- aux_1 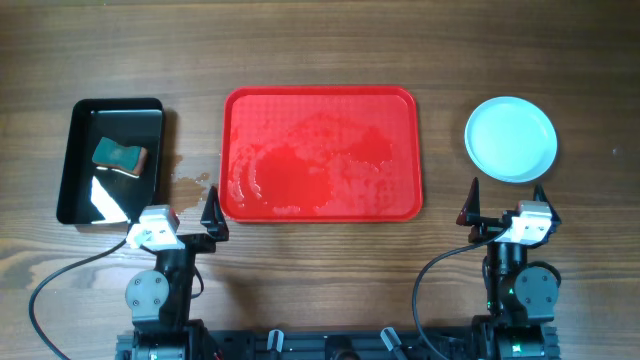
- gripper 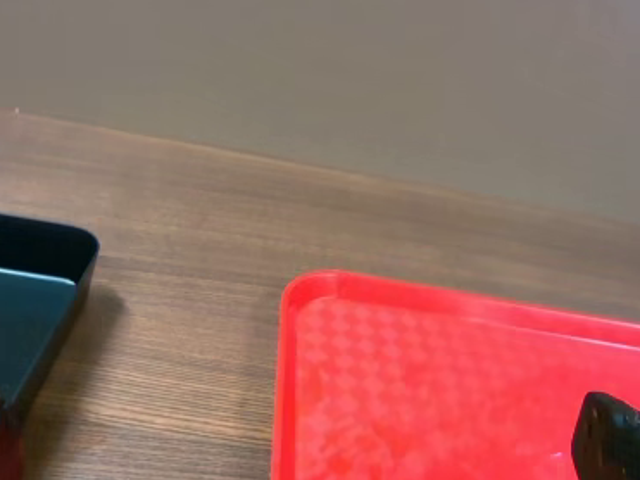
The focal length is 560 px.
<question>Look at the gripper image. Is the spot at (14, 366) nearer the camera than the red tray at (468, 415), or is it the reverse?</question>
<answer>The spot at (14, 366)</answer>
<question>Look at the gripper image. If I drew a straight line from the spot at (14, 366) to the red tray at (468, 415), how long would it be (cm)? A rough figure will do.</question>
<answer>Approximately 26 cm</answer>
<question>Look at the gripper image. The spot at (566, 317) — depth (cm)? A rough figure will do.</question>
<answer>Approximately 44 cm</answer>
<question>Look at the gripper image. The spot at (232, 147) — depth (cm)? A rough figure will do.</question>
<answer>Approximately 60 cm</answer>
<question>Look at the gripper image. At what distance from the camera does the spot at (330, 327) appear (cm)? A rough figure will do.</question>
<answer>Approximately 39 cm</answer>
